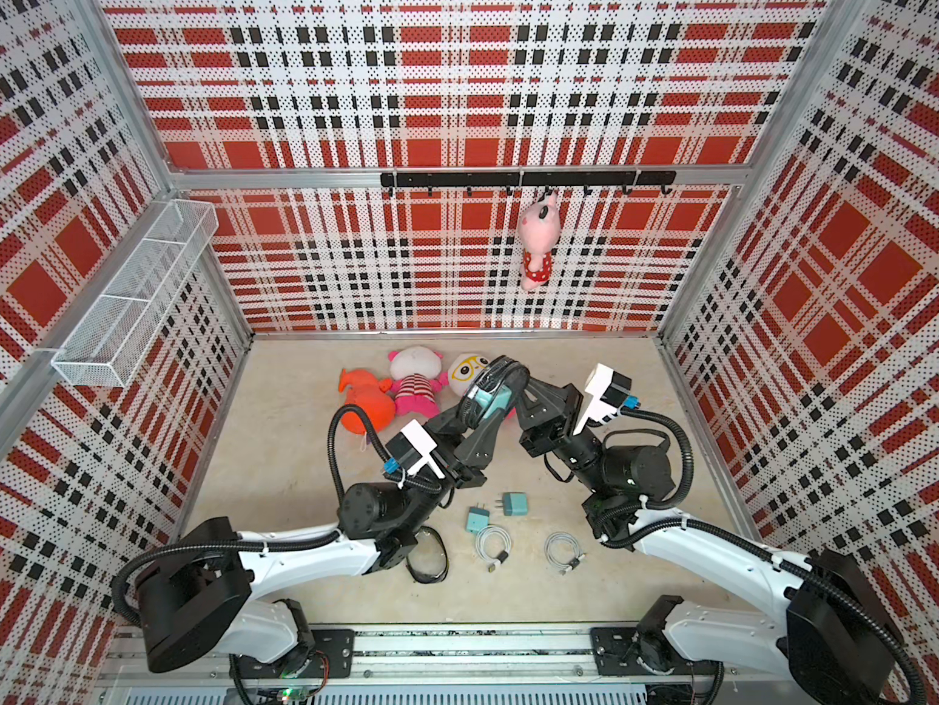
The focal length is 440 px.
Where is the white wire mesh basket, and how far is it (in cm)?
(152, 273), 81.4 cm
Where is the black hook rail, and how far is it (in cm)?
(458, 178), 90.3 cm
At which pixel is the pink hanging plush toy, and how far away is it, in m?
(540, 220), 0.913 m
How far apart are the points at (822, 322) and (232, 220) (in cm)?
118.8
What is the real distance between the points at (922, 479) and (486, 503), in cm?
65.6
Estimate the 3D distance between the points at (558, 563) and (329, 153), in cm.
91.6
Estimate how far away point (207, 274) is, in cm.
106.9
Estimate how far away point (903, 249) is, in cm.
63.8
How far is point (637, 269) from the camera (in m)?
1.134
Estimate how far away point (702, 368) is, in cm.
112.7
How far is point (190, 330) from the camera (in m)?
1.021
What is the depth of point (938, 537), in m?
0.598
